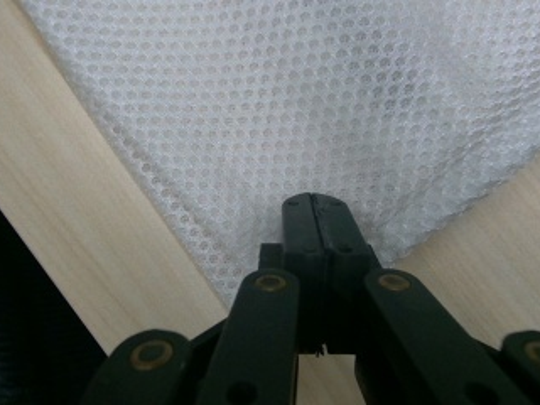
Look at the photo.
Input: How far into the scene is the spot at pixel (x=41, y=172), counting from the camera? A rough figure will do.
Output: 12 centimetres
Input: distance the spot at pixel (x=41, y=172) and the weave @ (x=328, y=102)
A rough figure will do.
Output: 10 centimetres
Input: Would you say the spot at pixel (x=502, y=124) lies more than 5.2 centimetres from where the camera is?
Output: Yes
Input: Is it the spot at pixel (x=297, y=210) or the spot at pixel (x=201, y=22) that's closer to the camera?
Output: The spot at pixel (x=297, y=210)
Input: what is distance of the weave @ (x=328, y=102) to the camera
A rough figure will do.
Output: 11 centimetres
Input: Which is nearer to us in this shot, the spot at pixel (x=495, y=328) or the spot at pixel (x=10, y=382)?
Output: The spot at pixel (x=495, y=328)
